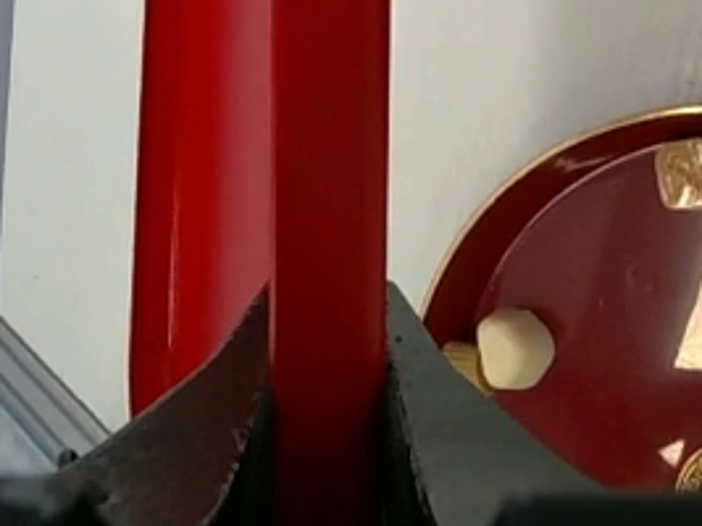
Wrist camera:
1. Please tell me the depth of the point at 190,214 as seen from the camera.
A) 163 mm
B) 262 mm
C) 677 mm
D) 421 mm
B)
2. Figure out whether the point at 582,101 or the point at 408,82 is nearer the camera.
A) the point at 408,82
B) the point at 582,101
B)
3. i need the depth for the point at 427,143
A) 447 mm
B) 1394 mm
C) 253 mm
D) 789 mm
A)
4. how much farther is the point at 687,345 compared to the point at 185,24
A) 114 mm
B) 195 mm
A)
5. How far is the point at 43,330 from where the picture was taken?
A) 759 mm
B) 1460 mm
A)
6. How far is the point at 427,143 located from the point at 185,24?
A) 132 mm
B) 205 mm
B)
